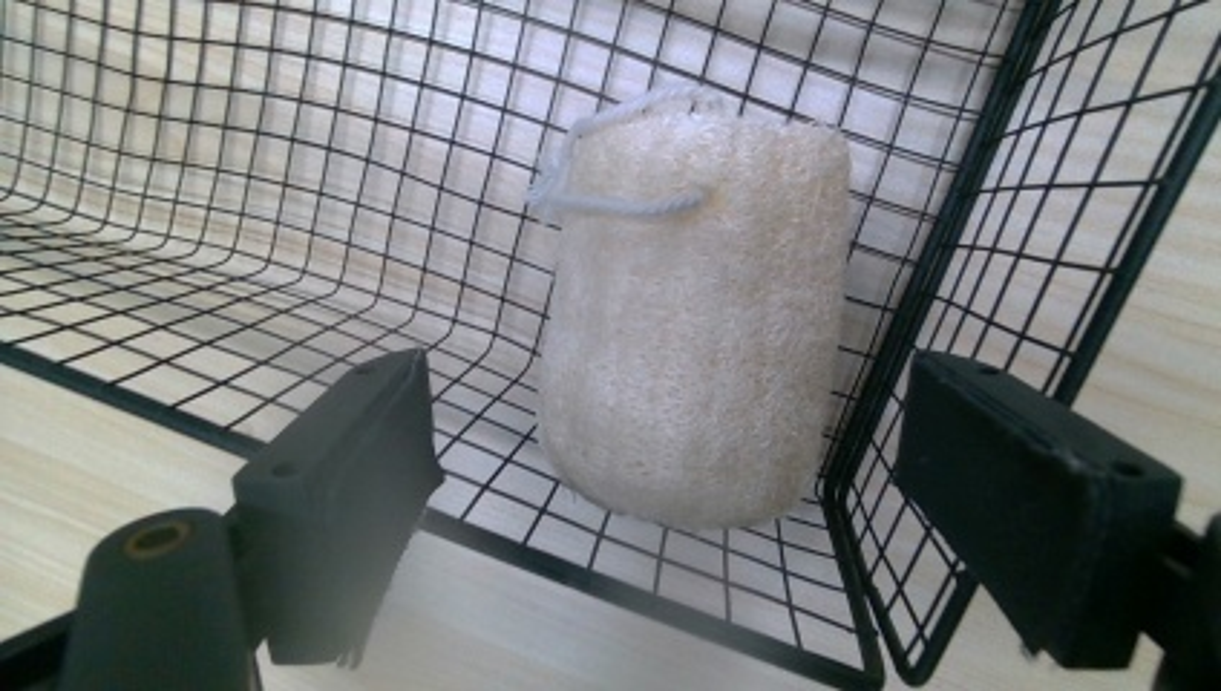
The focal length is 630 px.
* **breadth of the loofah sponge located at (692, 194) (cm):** 6
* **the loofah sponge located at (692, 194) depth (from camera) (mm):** 111
